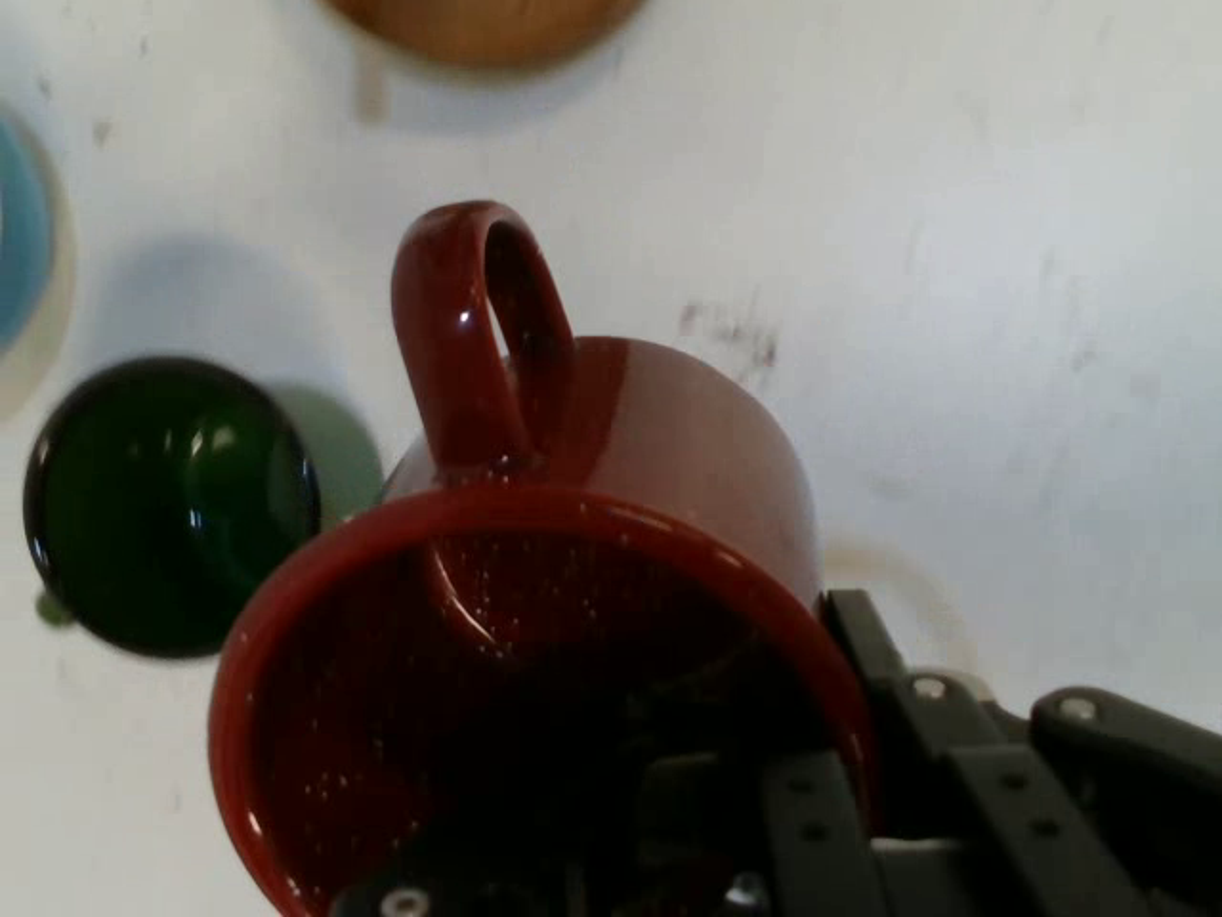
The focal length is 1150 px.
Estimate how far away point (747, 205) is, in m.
0.388
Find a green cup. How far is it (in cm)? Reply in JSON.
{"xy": [172, 486], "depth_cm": 40.8}
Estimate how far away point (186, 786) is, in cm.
42.9
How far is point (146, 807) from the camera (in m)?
0.431
